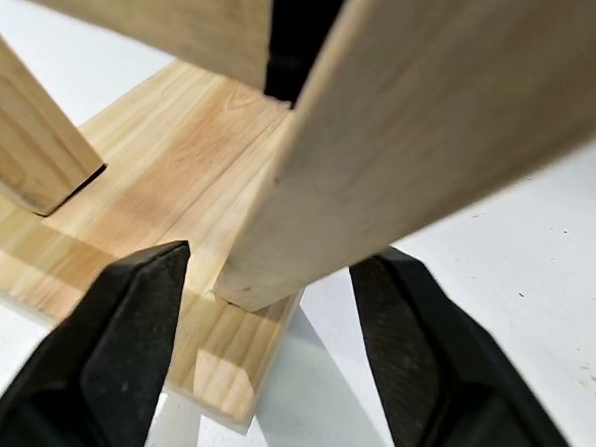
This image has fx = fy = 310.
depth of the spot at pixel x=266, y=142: 20.3 centimetres
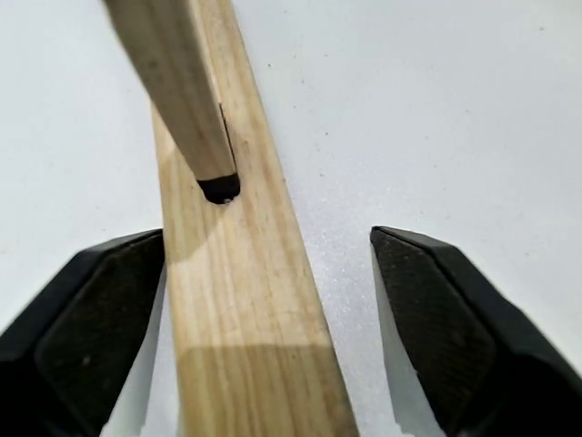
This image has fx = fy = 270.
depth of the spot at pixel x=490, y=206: 10.5 centimetres
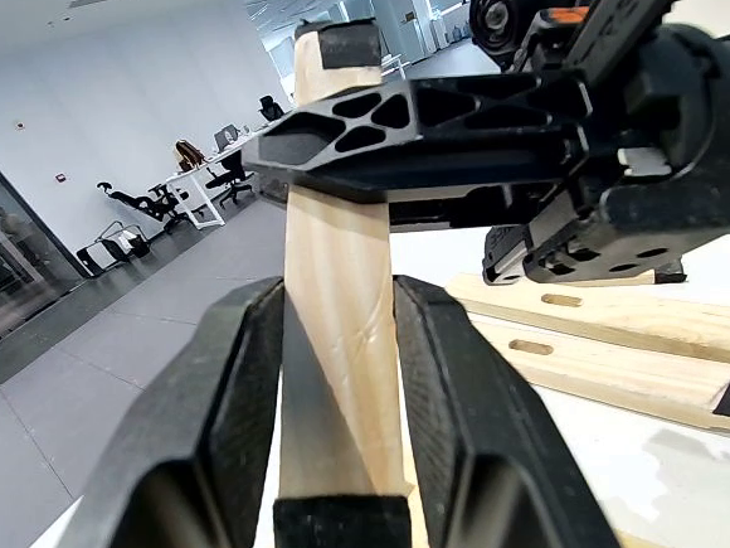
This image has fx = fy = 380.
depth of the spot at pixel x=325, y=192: 10.4 centimetres
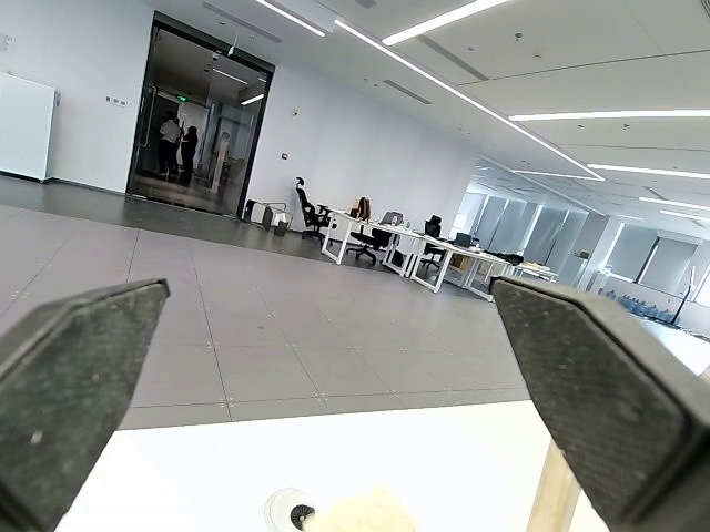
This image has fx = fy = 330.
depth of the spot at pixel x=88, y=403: 6.5 centimetres
